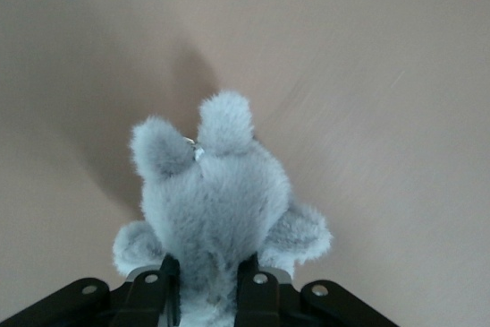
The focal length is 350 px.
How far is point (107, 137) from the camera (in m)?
0.18
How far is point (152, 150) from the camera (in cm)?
12.6
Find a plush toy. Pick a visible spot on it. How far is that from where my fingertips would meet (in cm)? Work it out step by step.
Where the fingertips would meet: at (214, 265), depth ≈ 16.4 cm
Plush toy: at (220, 206), depth ≈ 12.2 cm
Forward = object depth - fingertip depth = 12.2 - 16.4 = -4.2 cm
Right of the fingertips ≈ 0.5 cm
Down from the fingertips ≈ -3.7 cm
Total distance = √(forward² + right² + down²) = √((-4.2)² + 0.5² + (-3.7)²) = 5.6 cm
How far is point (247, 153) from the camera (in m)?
0.13
